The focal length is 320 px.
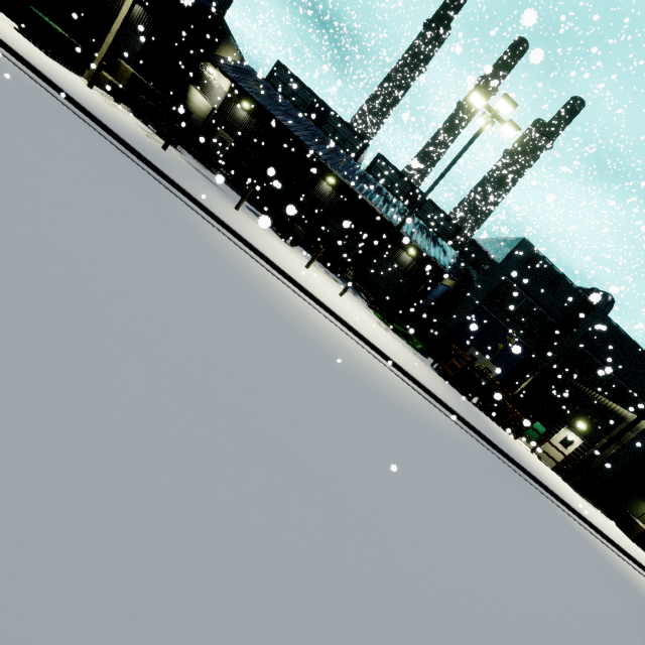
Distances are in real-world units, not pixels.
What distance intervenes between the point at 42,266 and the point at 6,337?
1183 mm

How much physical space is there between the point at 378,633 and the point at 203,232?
8396 millimetres

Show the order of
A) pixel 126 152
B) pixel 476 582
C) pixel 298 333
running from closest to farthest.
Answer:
pixel 476 582
pixel 298 333
pixel 126 152

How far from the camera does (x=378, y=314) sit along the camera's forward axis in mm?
20719

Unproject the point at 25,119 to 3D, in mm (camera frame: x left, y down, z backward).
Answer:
(5641, -3859, -6129)

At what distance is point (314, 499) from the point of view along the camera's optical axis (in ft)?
10.3

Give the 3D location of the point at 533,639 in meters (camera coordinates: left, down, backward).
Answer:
(-2.49, 3.74, -3.80)

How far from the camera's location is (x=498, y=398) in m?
7.80

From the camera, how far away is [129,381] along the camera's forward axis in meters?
2.73

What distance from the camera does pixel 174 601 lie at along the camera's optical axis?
1736 mm

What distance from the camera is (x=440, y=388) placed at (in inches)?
528

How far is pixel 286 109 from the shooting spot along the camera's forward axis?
24.8 metres

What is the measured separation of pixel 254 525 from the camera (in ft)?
8.03

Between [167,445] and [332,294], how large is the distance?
11.5m

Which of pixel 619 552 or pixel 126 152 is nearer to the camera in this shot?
pixel 126 152

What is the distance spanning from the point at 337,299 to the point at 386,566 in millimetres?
10859

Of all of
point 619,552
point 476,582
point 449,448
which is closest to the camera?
point 476,582

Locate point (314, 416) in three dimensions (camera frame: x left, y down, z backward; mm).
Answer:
(106, 1318, -4512)

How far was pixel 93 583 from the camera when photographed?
1573 mm

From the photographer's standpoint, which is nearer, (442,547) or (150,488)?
(150,488)

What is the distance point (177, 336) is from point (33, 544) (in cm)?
245

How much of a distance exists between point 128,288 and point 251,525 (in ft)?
9.89

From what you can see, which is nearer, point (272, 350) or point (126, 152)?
point (272, 350)
